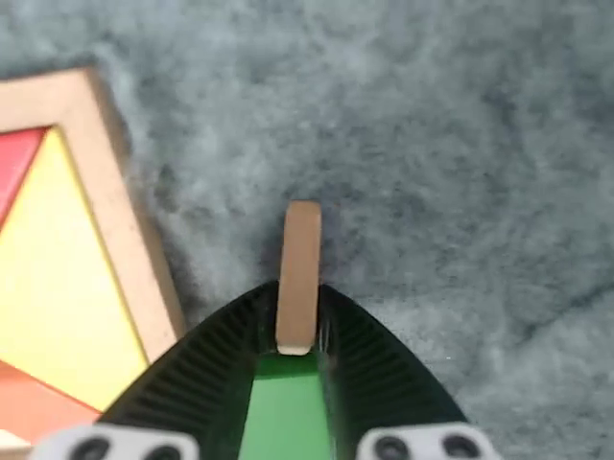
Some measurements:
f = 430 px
Q1. distance from the spot at pixel [119, 192] to the spot at pixel [483, 373]?
A: 0.175 metres
B: 0.108 metres
A1. B

Q2. Please determine how far apart the spot at pixel [85, 66] and the spot at pixel [58, 229] are.
A: 0.009 metres
B: 0.019 metres
C: 0.039 metres
A2. C

Q3. What is the distance between the spot at pixel [239, 236] and the spot at pixel [84, 413], measured point to point?
A: 0.074 metres
B: 0.049 metres
A3. A

Q4. What's the z-distance of the spot at pixel [223, 359] from the camera?
A: 0.092 metres
B: 0.199 metres
C: 0.043 metres
A4. A

Q5. Depth check: is the spot at pixel [85, 66] in front of the spot at pixel [84, 413] from the camera's point of view?
A: No
B: Yes
A5. B

Q6. What is the distance between the camera and the spot at pixel [483, 373]?
A: 0.124 metres
B: 0.215 metres
A6. A

Q7. Distance of the spot at pixel [119, 192] from the lens?
A: 0.226 metres
B: 0.150 metres
C: 0.341 metres
D: 0.100 metres
A7. D

